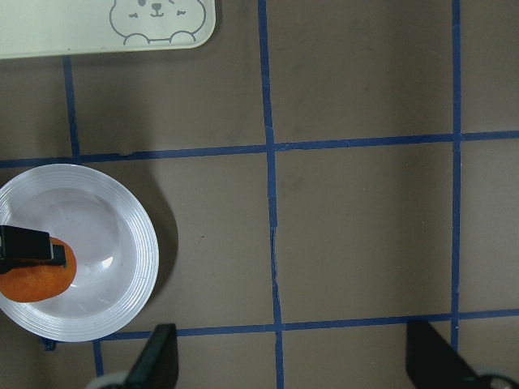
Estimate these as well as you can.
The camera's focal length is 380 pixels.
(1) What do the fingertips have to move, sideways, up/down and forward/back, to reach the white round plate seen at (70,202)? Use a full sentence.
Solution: To bring the fingertips to the white round plate, the gripper must move 251 mm to the left, 14 mm up and 314 mm forward.
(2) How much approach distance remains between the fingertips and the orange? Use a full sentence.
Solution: To be level with the orange, the gripper must still advance 222 mm.
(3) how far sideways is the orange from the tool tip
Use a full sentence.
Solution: To line the gripper up with the orange, it needs to move 248 mm to the left.
